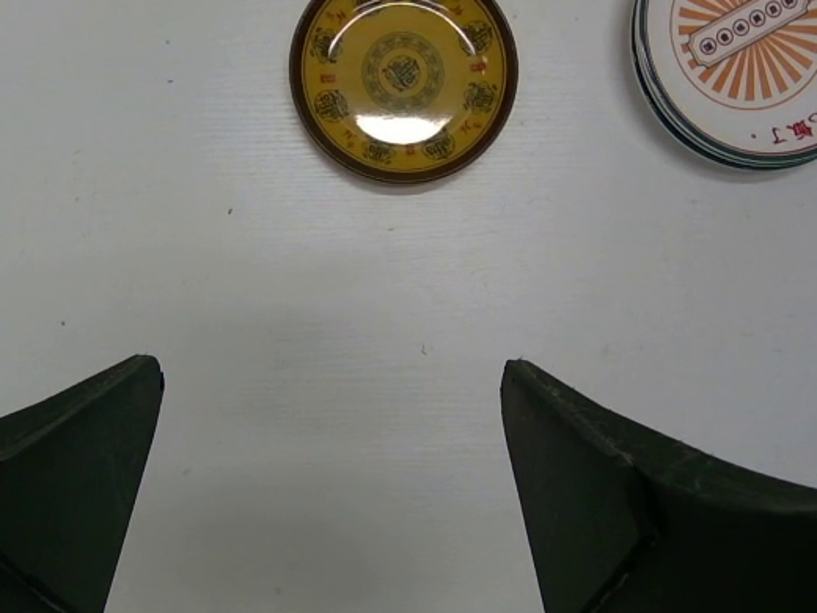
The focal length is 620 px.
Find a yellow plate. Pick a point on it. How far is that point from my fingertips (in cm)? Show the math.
Where the fingertips would meet: at (327, 372), depth ≈ 14.9 cm
Yellow plate: at (403, 66), depth ≈ 41.5 cm
Ahead = object depth - fingertip depth = 41.5 - 14.9 = 26.6 cm
Right of the fingertips ≈ 4.1 cm
Down from the fingertips ≈ -17.6 cm
Distance = sqrt(ahead^2 + right^2 + down^2) = sqrt(26.6^2 + 4.1^2 + (-17.6)^2) = 32.2 cm
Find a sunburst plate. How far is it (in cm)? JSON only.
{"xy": [748, 40], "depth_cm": 41.1}
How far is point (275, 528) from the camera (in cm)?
42.8
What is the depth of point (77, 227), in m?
0.418
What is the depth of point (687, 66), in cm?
41.0
